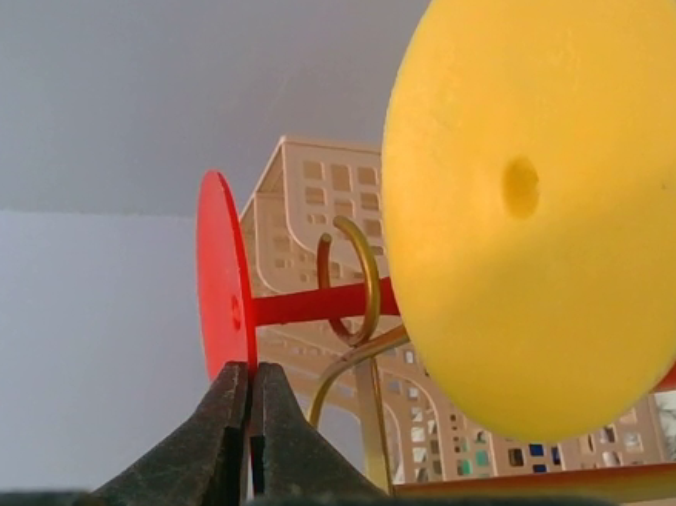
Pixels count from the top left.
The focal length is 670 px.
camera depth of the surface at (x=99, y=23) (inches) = 20.3
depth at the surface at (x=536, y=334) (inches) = 3.9
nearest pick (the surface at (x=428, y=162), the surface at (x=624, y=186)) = surface at (x=624, y=186)
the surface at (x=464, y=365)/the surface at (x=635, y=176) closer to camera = surface at (x=635, y=176)
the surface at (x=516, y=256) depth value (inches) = 4.1
